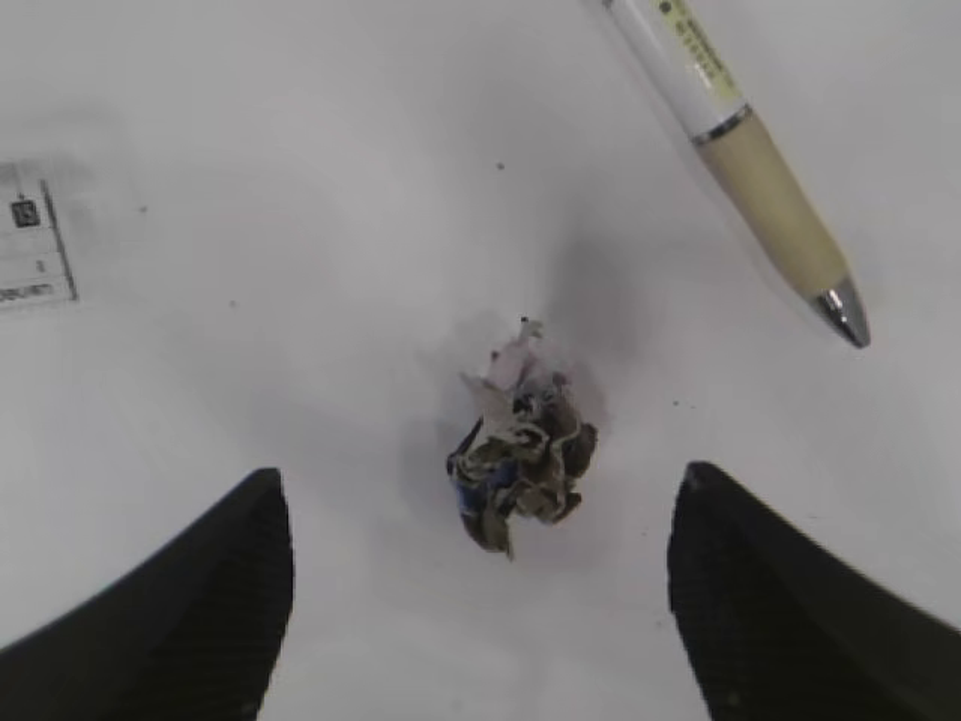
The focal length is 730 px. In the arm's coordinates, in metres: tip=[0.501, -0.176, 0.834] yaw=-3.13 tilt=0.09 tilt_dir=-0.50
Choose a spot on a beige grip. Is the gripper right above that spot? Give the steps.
Beige grip: pixel (745, 161)
Where the gripper would land: (482, 427)
Gap right in the picture ≈ 0.048 m
Gap up in the picture ≈ 0.047 m
Picture right, in the arm's axes = (cos(yaw), sin(yaw)) = (cos(-3.13), sin(-3.13)) = (-1.000, -0.012)
Picture up, in the arm's axes = (-sin(yaw), cos(yaw)) = (0.012, -1.000)
Move = gap right · picture right + gap up · picture up = 0.048 · (-1.000, -0.012) + 0.047 · (0.012, -1.000) = (-0.047, -0.048) m
Goal = tip + move = (0.501, -0.176) + (-0.047, -0.048) = (0.454, -0.224) m
Length of the move = √((-0.047)² + (-0.048)²) = 0.067 m
Lined up (within 0.02 m)? 0.067 ≥ 0.02, so no
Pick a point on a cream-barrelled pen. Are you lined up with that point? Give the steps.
Cream-barrelled pen: pixel (662, 30)
Where the gripper would land: (482, 427)
Gap right in the picture ≈ 0.031 m
Gap up in the picture ≈ 0.070 m
Picture right, in the arm's axes = (cos(yaw), sin(yaw)) = (cos(-3.13), sin(-3.13)) = (-1.000, -0.012)
Picture up, in the arm's axes = (-sin(yaw), cos(yaw)) = (0.012, -1.000)
Move = gap right · picture right + gap up · picture up = 0.031 · (-1.000, -0.012) + 0.070 · (0.012, -1.000) = (-0.030, -0.070) m
Goal = tip + move = (0.501, -0.176) + (-0.030, -0.070) = (0.471, -0.246) m
Length of the move = √((-0.030)² + (-0.070)²) = 0.076 m
Lined up (within 0.02 m)? 0.076 ≥ 0.02, so no
